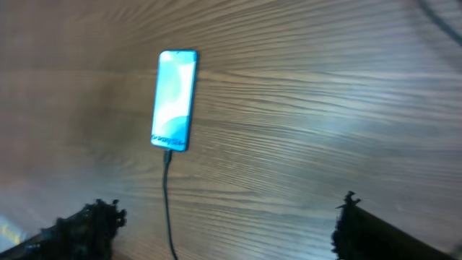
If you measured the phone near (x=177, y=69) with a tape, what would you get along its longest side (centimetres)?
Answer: At full length, the phone near (x=177, y=69) measures close to 16 cm.
